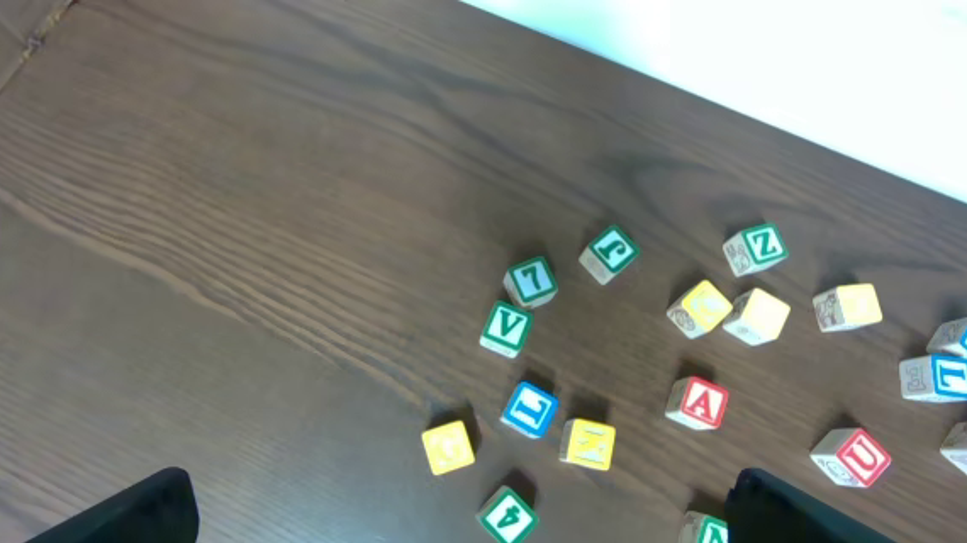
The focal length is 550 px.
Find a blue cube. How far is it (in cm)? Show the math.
Pixel: (533, 406)
Edges: (510, 400), (551, 421)
Apparent size = √((551 − 510)² + (421 − 400)²) = 46 px
Actual size ≈ 3.2 cm
Depth = focal length × actual size / apparent size = 550 × 3.2 / 46 = 38.3 cm
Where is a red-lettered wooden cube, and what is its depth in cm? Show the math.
Pixel: (850, 457)
Edges: (830, 478), (871, 437)
Apparent size = √((871 − 830)² + (478 − 437)²) = 58 px
Actual size ≈ 4.1 cm
Depth = focal length × actual size / apparent size = 550 × 4.1 / 58 = 38.9 cm
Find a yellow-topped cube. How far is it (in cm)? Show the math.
Pixel: (755, 319)
Edges: (744, 340), (770, 296)
Apparent size = √((770 − 744)² + (340 − 296)²) = 51 px
Actual size ≈ 3.8 cm
Depth = focal length × actual size / apparent size = 550 × 3.8 / 51 = 41.0 cm
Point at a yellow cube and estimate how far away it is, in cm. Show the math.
Pixel: (447, 443)
Edges: (440, 426), (455, 469)
Apparent size = √((455 − 440)² + (469 − 426)²) = 46 px
Actual size ≈ 3.1 cm
Depth = focal length × actual size / apparent size = 550 × 3.1 / 46 = 37.1 cm
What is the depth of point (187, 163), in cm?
46.3
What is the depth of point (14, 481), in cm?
39.5
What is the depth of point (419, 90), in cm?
48.7
